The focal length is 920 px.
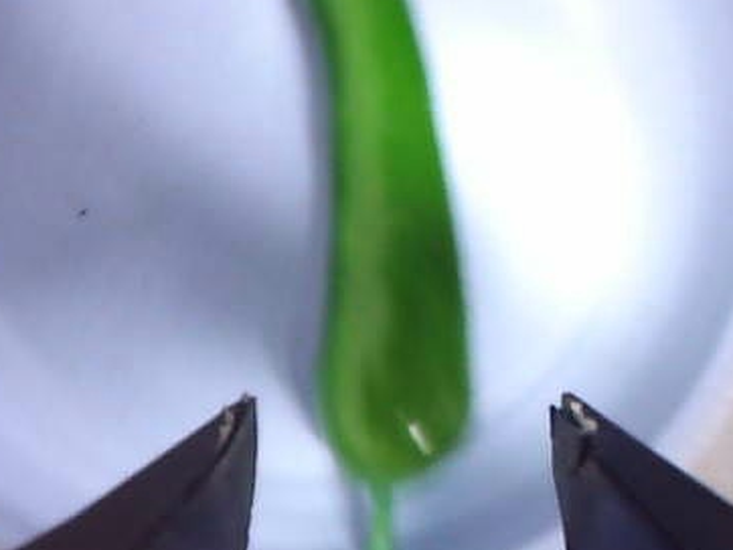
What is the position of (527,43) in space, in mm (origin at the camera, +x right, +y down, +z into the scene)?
(51, -73, 286)

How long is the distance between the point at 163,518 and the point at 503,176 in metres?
0.203

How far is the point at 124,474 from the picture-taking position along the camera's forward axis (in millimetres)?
261

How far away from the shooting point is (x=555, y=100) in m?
0.286

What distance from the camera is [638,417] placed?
0.285 metres

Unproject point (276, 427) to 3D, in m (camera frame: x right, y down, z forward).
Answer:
(-0.026, 0.044, 0.269)

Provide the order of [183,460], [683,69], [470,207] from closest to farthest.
1. [183,460]
2. [470,207]
3. [683,69]

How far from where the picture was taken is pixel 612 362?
285 millimetres

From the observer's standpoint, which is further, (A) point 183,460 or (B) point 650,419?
(B) point 650,419

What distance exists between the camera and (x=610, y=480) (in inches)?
4.08

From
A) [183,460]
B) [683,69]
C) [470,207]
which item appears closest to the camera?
[183,460]

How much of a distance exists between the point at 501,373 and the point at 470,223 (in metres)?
0.047

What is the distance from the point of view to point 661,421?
0.287 metres

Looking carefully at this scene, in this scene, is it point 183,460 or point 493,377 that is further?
point 493,377

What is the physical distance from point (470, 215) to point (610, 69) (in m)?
0.069

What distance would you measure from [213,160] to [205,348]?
54mm

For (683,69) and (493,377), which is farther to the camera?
(683,69)

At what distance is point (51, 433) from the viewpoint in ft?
0.841

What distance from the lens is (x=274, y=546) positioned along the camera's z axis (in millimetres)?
270

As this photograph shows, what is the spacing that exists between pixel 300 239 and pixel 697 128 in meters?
0.136

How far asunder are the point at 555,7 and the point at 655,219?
0.247 ft

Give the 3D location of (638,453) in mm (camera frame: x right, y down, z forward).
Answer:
(33, 21, 109)

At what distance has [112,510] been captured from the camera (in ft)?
0.322
